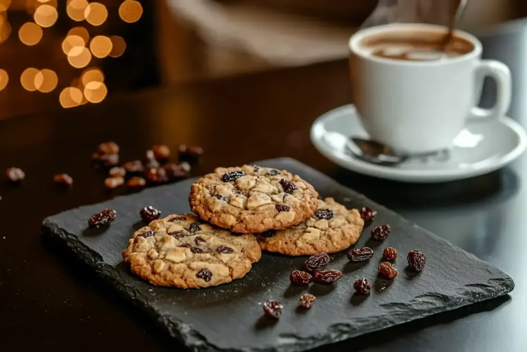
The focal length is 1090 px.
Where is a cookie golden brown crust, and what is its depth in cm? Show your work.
Position in the image: (190, 253)
Opposite edges: (123, 250), (260, 256)
Span in the image = √((260 − 123)² + (256 − 250)²) = 137 px
Real span ≈ 7.1 cm
Depth = focal length × real span / span in the image = 1090 × 7.1 / 137 = 56.5 cm
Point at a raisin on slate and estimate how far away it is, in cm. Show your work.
Position in the image: (326, 276)
Opposite edges: (313, 277), (341, 275)
Span in the image = √((341 − 313)² + (277 − 275)²) = 28 px
Real span ≈ 1.5 cm
Depth = focal length × real span / span in the image = 1090 × 1.5 / 28 = 58.4 cm
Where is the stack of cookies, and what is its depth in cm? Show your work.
Position in the image: (239, 228)
Opposite edges: (123, 256), (354, 210)
Span in the image = √((354 − 123)² + (256 − 210)²) = 236 px
Real span ≈ 12.7 cm
Depth = focal length × real span / span in the image = 1090 × 12.7 / 236 = 58.7 cm
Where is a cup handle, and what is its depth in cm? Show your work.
Position in the image: (501, 89)
Opposite edges: (491, 118), (496, 61)
Span in the image = √((496 − 491)² + (118 − 61)²) = 57 px
Real span ≈ 3.9 cm
Depth = focal length × real span / span in the image = 1090 × 3.9 / 57 = 74.6 cm
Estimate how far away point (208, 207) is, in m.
0.587
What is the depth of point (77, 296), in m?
0.563
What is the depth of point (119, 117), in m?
0.826
